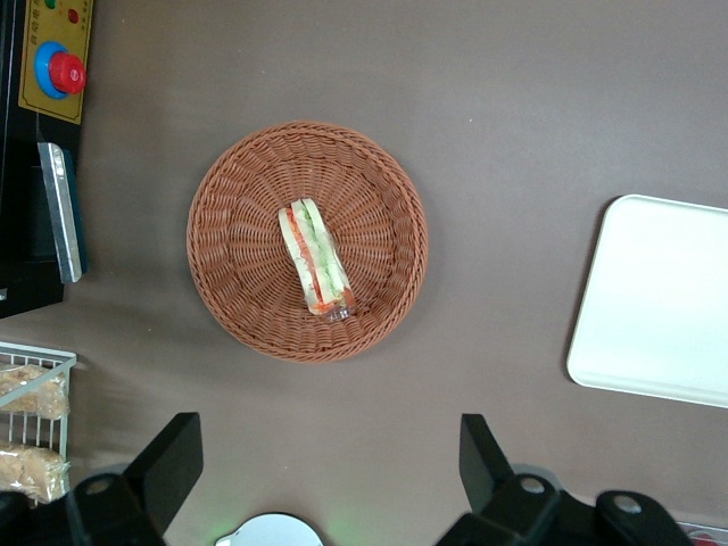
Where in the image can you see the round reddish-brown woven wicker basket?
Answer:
(233, 183)
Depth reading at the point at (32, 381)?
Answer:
55.3 cm
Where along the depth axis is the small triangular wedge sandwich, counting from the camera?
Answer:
49.5 cm
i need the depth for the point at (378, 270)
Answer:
58.0 cm
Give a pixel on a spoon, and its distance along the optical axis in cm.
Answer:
I can't spot any spoon.
